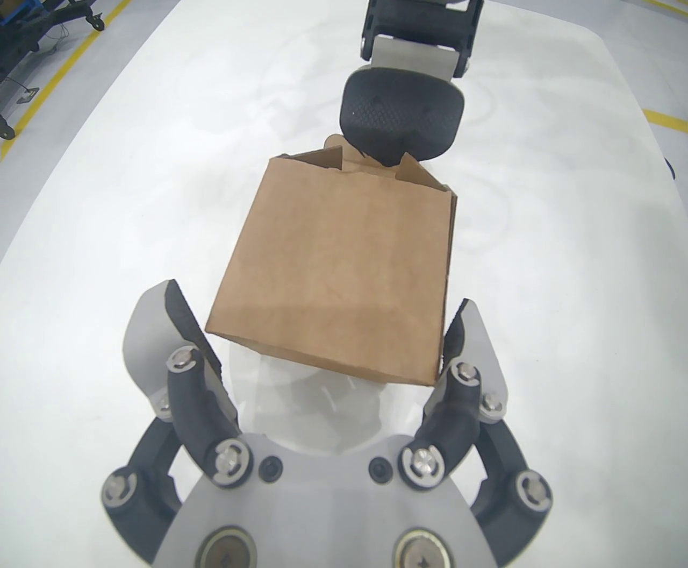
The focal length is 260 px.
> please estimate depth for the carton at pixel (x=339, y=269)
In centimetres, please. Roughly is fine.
10cm.
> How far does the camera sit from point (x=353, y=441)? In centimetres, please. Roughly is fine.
15cm.
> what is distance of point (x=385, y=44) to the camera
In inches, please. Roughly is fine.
4in.
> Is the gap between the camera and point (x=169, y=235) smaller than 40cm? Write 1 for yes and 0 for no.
1
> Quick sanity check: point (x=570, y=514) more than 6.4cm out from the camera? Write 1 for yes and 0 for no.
1
